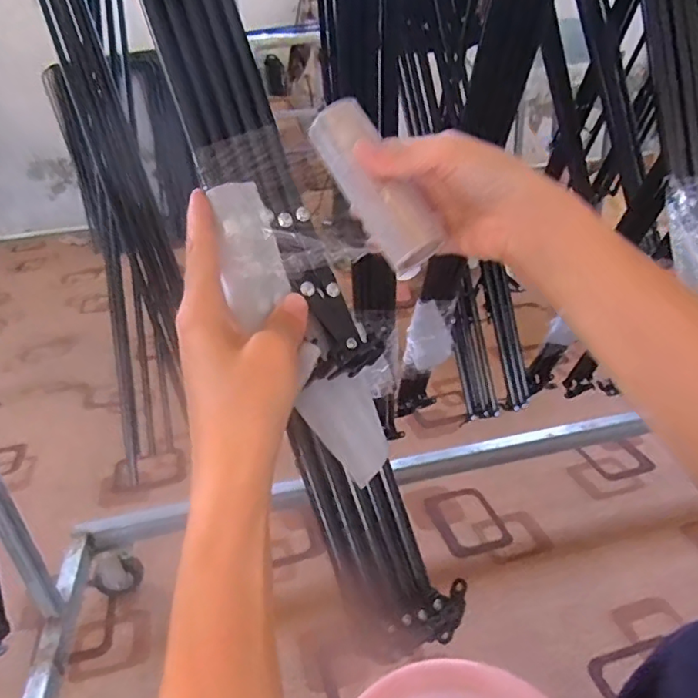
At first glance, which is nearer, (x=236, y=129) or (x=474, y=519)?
(x=236, y=129)

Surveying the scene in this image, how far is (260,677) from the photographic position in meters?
0.230

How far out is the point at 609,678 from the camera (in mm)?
921

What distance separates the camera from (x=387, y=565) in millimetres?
307

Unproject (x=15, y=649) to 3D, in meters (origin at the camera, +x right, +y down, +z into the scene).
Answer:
(-0.612, 0.551, 1.021)

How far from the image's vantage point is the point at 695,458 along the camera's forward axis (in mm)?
280

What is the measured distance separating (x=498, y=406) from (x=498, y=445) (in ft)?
1.181

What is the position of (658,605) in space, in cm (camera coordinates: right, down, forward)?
(57.8, 47.8, 103.7)

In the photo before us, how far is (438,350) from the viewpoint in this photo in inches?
29.66

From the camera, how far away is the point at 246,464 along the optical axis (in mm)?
234

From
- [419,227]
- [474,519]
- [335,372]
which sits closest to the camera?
[335,372]

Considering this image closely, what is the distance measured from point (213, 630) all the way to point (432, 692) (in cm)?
73.2

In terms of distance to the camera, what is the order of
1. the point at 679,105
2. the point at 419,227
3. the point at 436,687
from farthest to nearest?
the point at 436,687 → the point at 679,105 → the point at 419,227

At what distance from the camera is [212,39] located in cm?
29.9

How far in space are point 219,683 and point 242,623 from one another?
22 mm

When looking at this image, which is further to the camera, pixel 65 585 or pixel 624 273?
pixel 65 585

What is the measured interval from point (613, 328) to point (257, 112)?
0.739 ft

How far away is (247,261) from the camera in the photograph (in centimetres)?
27.8

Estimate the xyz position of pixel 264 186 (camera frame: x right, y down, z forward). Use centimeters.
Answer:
(-4.6, -8.8, 30.3)

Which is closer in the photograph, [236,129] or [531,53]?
[236,129]

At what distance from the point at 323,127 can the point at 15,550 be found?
774 millimetres

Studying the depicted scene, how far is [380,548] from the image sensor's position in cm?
30.8

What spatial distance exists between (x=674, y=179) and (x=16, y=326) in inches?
92.17
